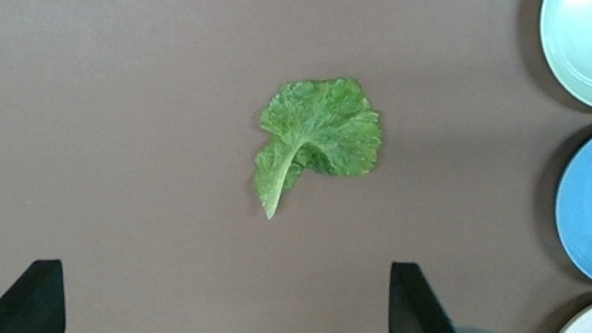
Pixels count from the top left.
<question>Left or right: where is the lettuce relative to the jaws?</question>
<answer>Right.</answer>
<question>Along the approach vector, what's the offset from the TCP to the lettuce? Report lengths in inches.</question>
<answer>17.3 inches.</answer>
